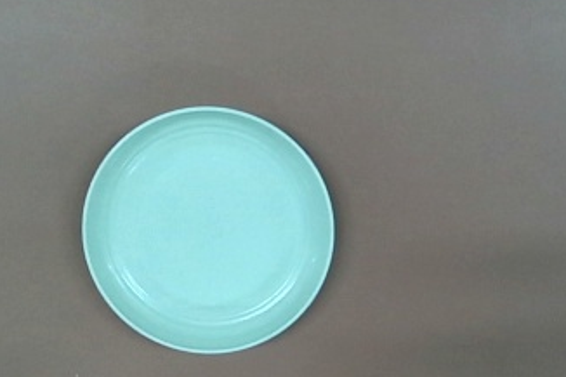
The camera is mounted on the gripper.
Can you estimate how wide the green plate seen at column 209, row 230 actually is? (in mm)
Answer: Looks like 200 millimeters.
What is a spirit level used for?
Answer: It is used to check whether a surface is perfectly horizontal or vertical.
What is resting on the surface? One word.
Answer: Plate
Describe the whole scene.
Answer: A single round plate in a light turquoise colour sits left of centre on a plain, brownish-grey surface. The plate is empty and has a raised rim with a few shiny highlights. Nothing else is on the surface.
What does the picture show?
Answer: It shows a round, pale blue-green plate on a plain brownish-grey surface.
